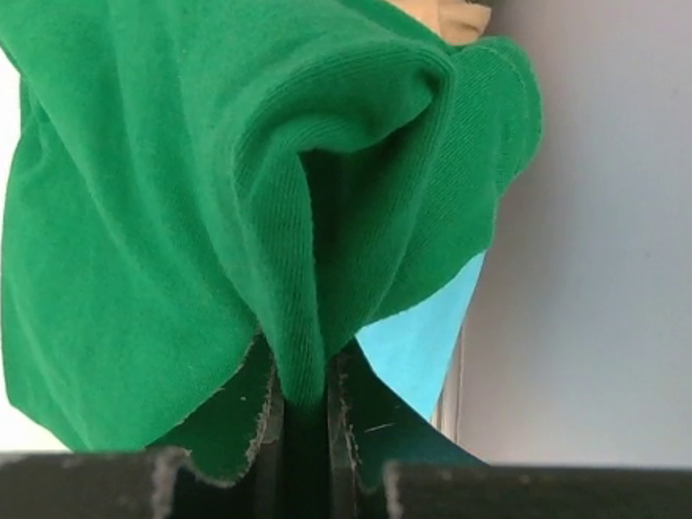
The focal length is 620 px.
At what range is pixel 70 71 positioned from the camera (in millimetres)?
179

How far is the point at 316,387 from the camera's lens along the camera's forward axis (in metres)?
0.11

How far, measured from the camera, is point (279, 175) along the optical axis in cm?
10.9

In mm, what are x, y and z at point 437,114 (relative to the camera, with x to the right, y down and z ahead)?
(18, -30, 125)

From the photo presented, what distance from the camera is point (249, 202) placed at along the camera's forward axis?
0.11m

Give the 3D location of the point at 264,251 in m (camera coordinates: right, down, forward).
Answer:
(-0.015, -0.002, 0.109)

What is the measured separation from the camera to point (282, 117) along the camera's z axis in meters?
0.11

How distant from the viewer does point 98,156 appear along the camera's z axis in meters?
0.18

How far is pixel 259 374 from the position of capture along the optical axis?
111mm

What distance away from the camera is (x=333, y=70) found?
0.11m

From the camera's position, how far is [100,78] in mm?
177
